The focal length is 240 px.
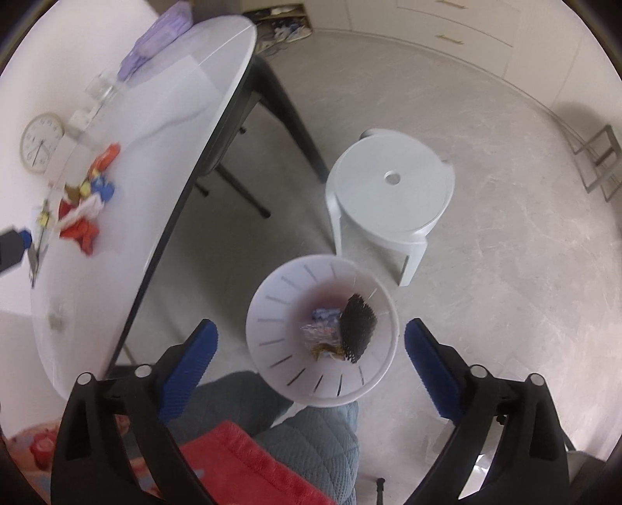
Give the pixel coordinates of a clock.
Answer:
[40, 141]

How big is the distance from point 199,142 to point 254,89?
414 mm

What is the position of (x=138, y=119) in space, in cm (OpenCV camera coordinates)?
(-32.0, -25.6, 30.8)

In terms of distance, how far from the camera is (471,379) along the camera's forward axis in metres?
0.060

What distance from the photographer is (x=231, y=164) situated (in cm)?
119.7

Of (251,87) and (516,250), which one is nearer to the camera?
(251,87)

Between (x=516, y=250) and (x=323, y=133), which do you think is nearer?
(x=516, y=250)

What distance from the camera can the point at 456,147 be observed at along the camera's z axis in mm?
898

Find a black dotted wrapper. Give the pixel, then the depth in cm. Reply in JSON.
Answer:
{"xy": [358, 328], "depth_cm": 50.0}

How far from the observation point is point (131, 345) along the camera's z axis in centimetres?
113.6

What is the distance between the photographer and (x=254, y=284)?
99.9 cm

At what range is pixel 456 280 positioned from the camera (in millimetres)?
790

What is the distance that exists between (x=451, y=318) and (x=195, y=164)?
91.0 centimetres

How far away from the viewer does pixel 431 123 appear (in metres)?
0.958

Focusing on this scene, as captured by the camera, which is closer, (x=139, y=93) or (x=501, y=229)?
(x=139, y=93)

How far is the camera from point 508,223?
2.508 ft

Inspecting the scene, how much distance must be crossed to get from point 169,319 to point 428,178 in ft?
4.208

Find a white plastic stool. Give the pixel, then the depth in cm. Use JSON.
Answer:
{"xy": [393, 186], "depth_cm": 49.0}

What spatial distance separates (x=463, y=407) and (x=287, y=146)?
124.6 centimetres

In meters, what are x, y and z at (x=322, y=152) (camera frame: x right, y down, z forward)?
(0.057, -0.493, 1.066)
